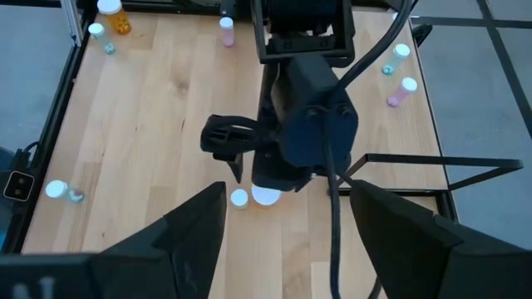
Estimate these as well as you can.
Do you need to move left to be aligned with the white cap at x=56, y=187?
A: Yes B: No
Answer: A
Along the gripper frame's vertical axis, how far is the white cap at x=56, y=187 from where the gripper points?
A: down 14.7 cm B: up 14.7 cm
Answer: A
